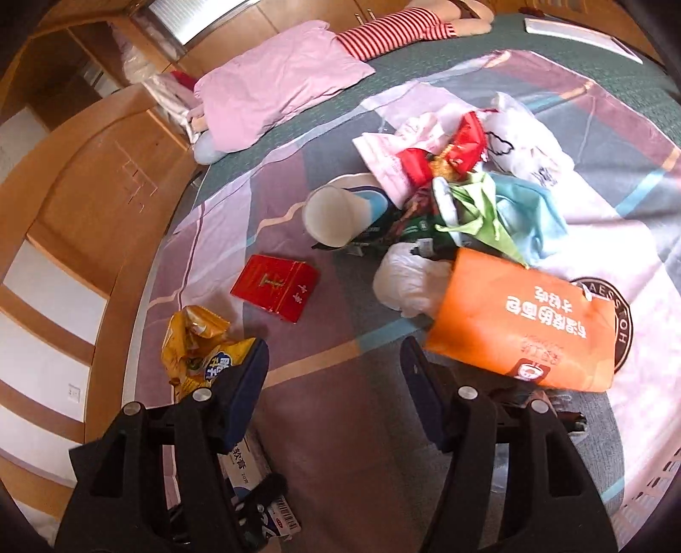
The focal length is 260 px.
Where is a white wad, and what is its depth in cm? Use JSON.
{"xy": [408, 280], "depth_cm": 16.9}
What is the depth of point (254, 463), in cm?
16.6
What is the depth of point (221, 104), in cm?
57.2
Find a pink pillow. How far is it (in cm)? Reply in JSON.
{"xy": [277, 89], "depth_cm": 55.5}
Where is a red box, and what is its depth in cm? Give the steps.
Position in the image: (277, 287)
Edges: (263, 309), (287, 259)
Size in pixels = √((287 - 263)² + (309 - 259)²) = 55 px
Actual size ≈ 5.6 cm
Distance from the camera = focal length × actual size / size in pixels = 260 × 5.6 / 55 = 26.5 cm
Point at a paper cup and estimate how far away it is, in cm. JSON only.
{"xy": [334, 215], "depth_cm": 20.8}
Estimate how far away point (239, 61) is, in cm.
61.5
